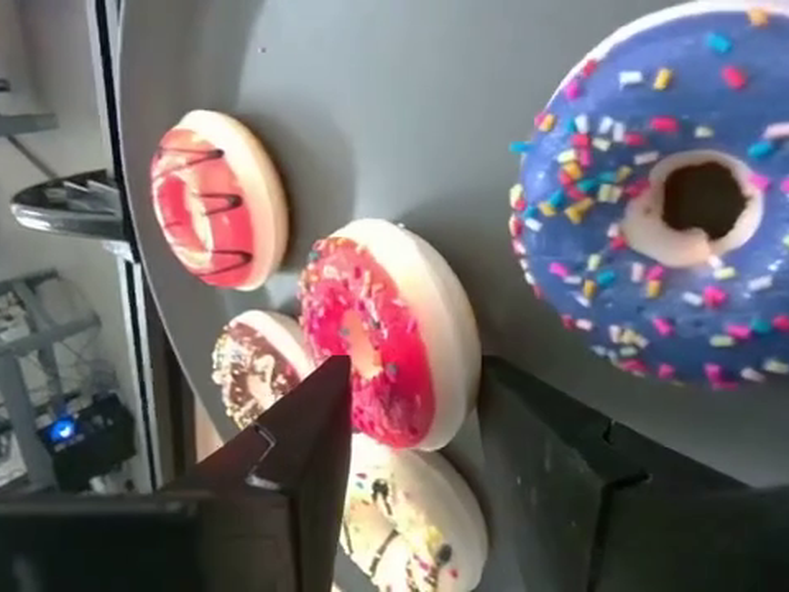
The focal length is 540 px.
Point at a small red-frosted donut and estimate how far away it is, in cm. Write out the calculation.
Pixel: (221, 212)
Edge pixels: (179, 122), (260, 283)
Span in pixels = √((260 - 179)² + (283 - 122)²) = 180 px
Physical span ≈ 4.8 cm
Distance = focal length · physical span / span in pixels = 540 · 4.8 / 180 = 14.4 cm
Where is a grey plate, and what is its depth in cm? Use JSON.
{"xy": [385, 89], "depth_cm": 10.6}
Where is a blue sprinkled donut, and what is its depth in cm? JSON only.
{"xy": [732, 104], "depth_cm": 5.8}
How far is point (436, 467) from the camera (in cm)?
12.8
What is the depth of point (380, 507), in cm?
13.2
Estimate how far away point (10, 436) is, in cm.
332.8
